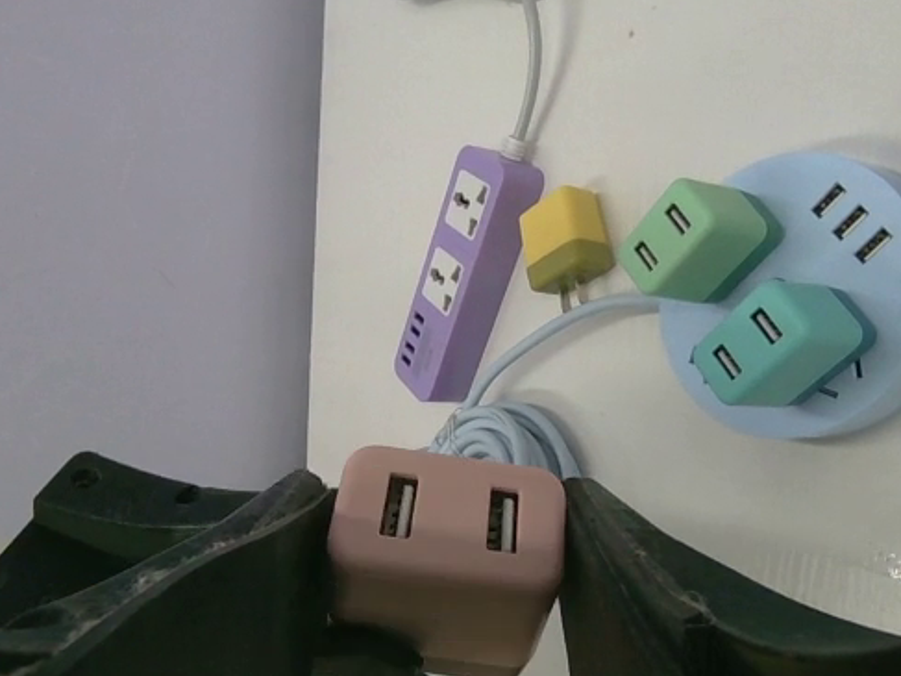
If the photo were rotated a quarter turn counterclockwise, would the teal plug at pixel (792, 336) end up nearer the bottom or top?
Answer: top
Relative to the gripper, which way, right or left in the camera view, is the teal plug's sideways misalignment?
Answer: right
